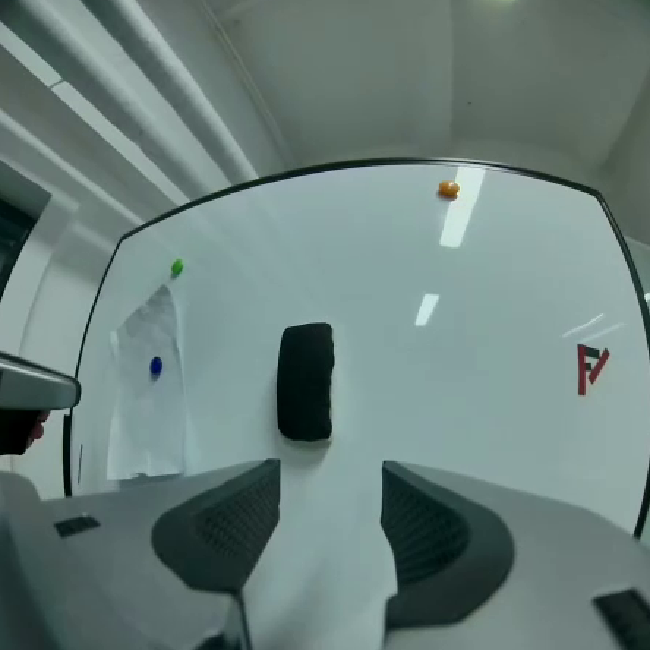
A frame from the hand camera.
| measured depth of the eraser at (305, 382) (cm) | 20.2 |
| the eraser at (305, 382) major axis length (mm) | 113 |
